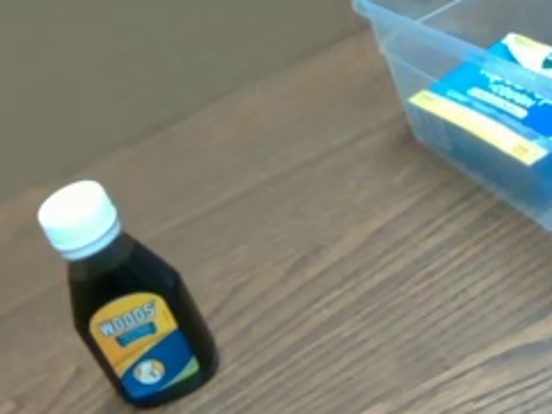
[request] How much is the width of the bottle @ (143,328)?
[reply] Roughly 1.8 in.
